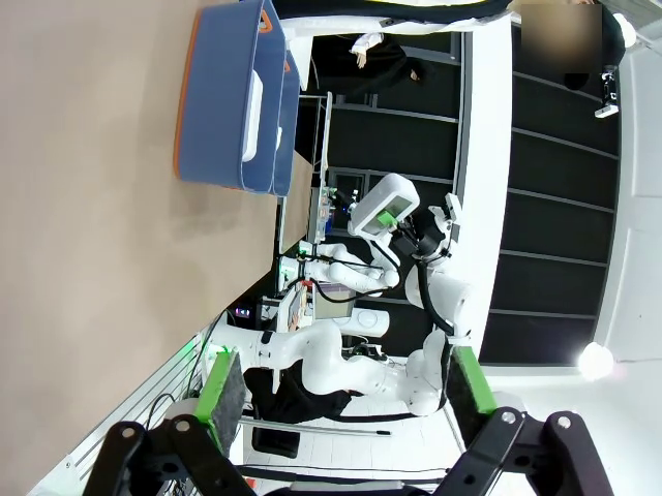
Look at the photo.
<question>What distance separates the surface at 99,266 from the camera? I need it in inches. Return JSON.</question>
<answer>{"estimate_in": 12}</answer>
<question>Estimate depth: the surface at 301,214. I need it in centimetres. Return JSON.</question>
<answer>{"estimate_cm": 251}</answer>
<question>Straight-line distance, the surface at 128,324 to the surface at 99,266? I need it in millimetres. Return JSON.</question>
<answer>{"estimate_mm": 86}</answer>
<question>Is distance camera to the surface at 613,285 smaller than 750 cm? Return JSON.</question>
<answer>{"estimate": true}</answer>
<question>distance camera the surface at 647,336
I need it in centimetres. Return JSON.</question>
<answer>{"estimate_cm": 299}</answer>
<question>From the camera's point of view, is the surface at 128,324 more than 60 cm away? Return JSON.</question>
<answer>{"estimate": false}</answer>
